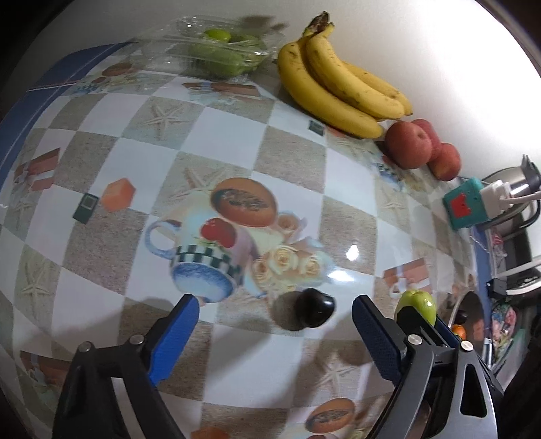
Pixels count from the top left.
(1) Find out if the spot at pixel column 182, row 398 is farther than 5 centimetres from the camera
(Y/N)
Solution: Y.
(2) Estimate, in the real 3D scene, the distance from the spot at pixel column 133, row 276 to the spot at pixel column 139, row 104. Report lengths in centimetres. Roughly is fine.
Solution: 18 centimetres.
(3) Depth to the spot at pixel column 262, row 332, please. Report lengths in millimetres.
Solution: 137 millimetres.
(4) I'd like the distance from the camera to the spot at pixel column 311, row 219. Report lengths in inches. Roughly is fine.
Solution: 7 inches.
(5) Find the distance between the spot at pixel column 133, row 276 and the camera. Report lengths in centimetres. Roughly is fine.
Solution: 12 centimetres.
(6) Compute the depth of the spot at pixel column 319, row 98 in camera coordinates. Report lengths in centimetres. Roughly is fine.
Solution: 20 centimetres.
